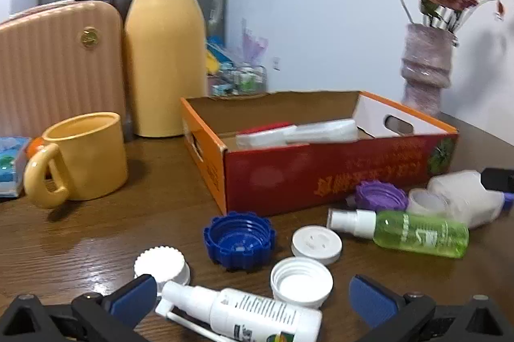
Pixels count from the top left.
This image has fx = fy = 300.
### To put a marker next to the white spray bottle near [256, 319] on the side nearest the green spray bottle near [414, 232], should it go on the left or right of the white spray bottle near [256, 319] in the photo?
Right

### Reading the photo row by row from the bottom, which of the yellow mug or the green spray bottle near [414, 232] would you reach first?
The green spray bottle

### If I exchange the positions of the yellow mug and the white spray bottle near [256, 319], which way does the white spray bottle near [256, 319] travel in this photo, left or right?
Left

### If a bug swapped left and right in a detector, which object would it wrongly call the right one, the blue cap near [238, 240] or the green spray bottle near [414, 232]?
The blue cap

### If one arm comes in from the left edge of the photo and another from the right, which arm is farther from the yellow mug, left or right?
Right

